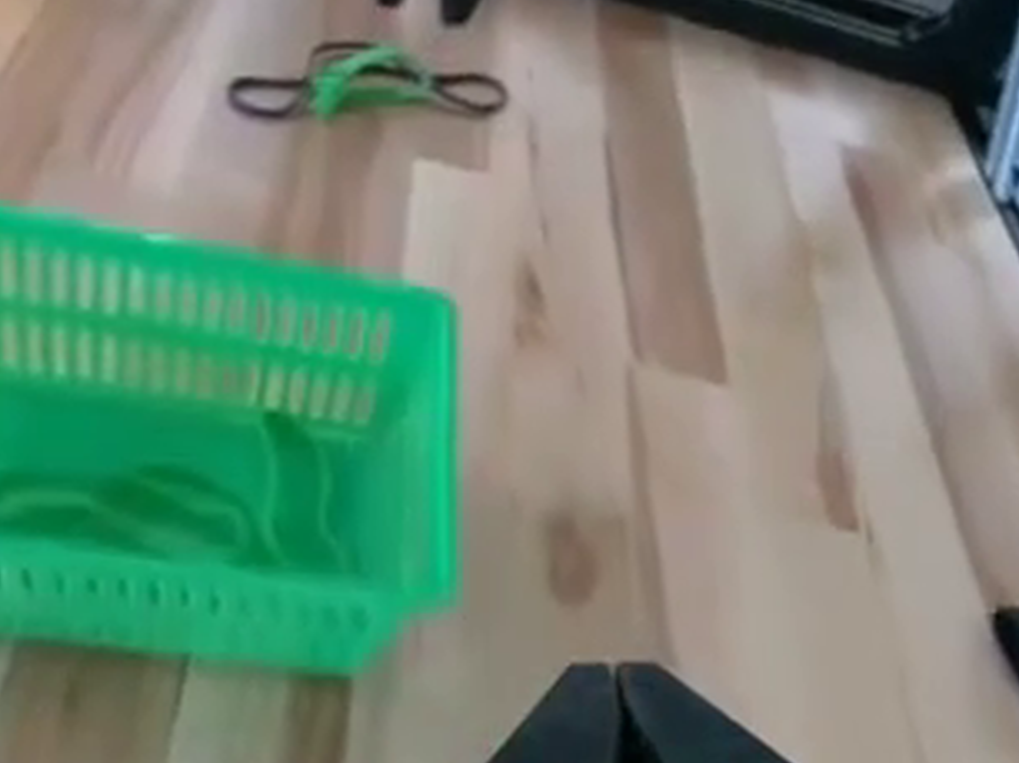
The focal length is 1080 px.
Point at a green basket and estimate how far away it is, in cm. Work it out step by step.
Pixel: (111, 451)
Endpoints: (82, 642), (152, 239)
Size in the image = √((152 - 82)² + (642 - 239)²) = 409 px
True size ≈ 11.3 cm
Distance = focal length · true size / size in the image = 1080 · 11.3 / 409 = 29.8 cm
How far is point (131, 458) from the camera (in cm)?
31.6
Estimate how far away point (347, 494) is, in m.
0.329
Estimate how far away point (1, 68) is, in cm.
41.7
